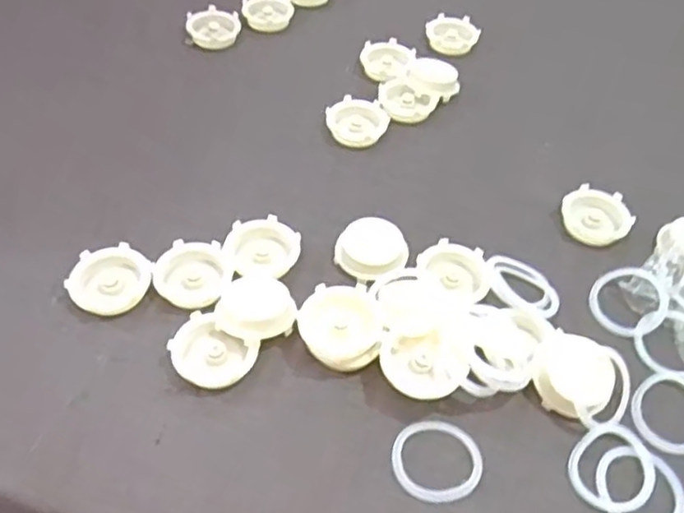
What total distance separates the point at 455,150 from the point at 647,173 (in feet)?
0.607

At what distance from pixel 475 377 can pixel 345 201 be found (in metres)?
0.206

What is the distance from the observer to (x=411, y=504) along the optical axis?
412 millimetres

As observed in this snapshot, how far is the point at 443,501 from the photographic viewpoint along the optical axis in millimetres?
414

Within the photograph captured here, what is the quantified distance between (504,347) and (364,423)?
11.6 centimetres

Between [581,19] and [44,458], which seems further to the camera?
[581,19]

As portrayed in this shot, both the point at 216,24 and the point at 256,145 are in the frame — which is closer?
the point at 256,145

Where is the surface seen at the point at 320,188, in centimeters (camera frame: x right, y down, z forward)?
(-1.9, -6.1, 58.4)

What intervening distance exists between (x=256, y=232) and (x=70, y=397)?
0.604ft

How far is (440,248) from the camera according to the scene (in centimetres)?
52.9

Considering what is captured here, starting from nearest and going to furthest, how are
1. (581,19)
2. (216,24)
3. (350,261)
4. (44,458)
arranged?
1. (44,458)
2. (350,261)
3. (216,24)
4. (581,19)

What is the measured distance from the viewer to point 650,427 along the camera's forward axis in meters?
0.458

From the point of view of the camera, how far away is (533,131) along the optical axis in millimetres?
648

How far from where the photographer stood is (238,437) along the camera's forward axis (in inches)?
16.85

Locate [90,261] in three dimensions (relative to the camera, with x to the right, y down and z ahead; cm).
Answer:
(-19.3, 0.3, 50.4)

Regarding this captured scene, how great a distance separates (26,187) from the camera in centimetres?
55.5

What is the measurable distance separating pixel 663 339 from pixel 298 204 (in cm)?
31.2

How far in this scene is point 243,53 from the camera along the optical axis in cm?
72.2

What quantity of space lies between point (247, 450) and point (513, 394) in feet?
0.624

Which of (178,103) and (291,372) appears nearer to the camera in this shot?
(291,372)

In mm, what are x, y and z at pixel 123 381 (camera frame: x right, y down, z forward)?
(-151, 86, 454)

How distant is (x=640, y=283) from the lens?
52.3 cm

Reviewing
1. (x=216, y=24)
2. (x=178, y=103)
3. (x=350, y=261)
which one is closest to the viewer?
(x=350, y=261)
